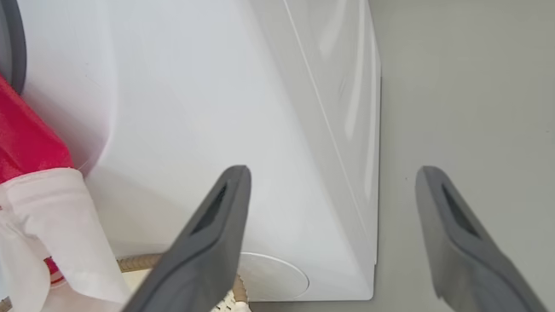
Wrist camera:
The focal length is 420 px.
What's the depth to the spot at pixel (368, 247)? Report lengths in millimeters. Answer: 429 mm
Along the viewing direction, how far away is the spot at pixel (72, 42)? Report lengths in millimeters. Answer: 267 mm
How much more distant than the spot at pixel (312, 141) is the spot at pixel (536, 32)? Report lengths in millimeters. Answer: 386 mm
